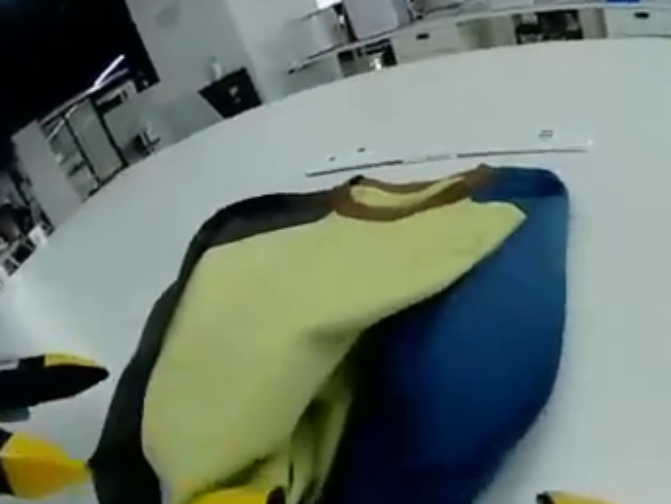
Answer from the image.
Okay, the point at (389, 462) versus the point at (212, 51): which one's closer to the camera?
1) the point at (389, 462)
2) the point at (212, 51)

1

Given the point at (662, 394) and the point at (92, 296), return the one farther from the camera.
1) the point at (662, 394)
2) the point at (92, 296)

2

How far is the point at (96, 72) from the point at (648, 396)?
1) 6.918 meters
2) 13.103 meters

1

What depth does the camera see the point at (96, 72) at?
1) 2.965 meters
2) 5.093 meters
3) 1.727 meters
4) 8.748 meters

2

